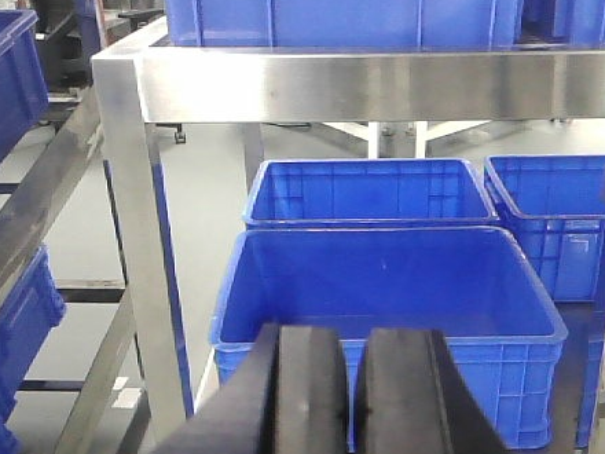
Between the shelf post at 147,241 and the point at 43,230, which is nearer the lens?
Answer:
shelf post at 147,241
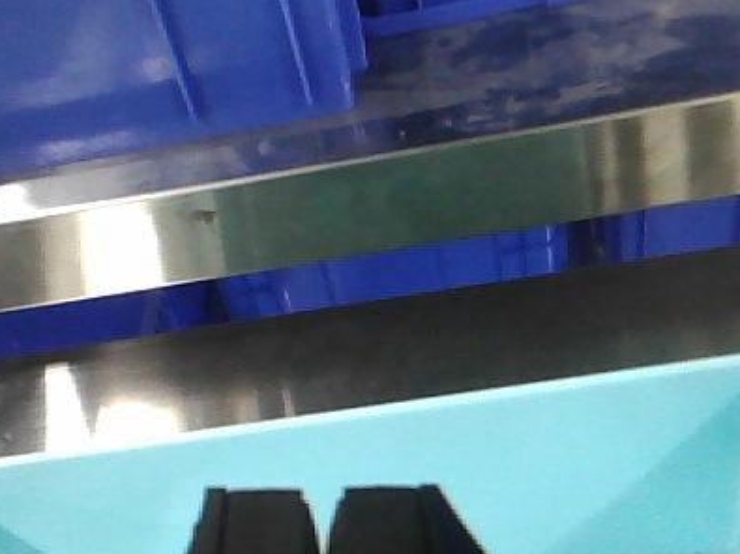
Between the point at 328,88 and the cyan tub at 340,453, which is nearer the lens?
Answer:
cyan tub at 340,453
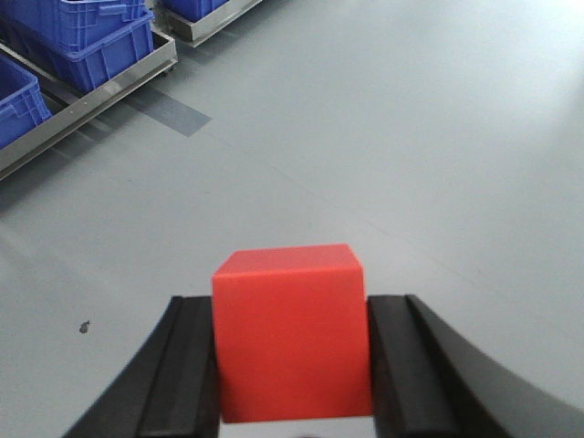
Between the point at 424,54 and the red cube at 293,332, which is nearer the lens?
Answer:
red cube at 293,332
